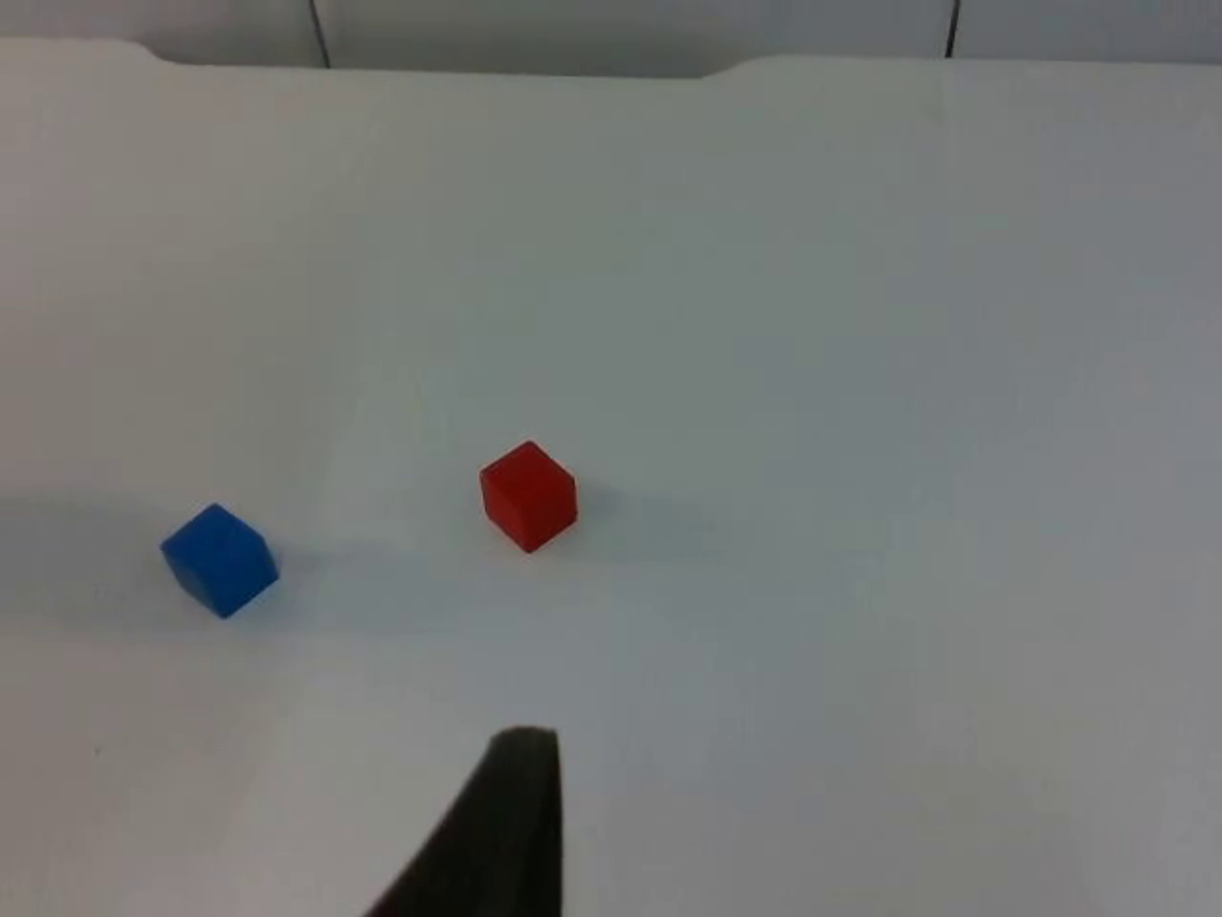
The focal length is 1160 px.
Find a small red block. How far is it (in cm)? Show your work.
Location: (527, 493)
Edges: (502, 454), (556, 535)
Size in pixels = sqrt((556 - 502)**2 + (535 - 454)**2) = 97 px
Real size ~ 4.2 cm
Depth = focal length * real size / size in pixels = 1160 * 4.2 / 97 = 50.2 cm
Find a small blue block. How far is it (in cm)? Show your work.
Location: (222, 560)
Edges: (189, 520), (253, 600)
Size in pixels = sqrt((253 - 189)**2 + (600 - 520)**2) = 102 px
Real size ~ 4.2 cm
Depth = focal length * real size / size in pixels = 1160 * 4.2 / 102 = 47.8 cm
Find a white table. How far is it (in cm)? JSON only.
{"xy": [858, 383], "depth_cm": 55.4}
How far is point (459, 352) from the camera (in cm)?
58.1
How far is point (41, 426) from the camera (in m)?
0.560
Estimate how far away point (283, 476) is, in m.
0.532
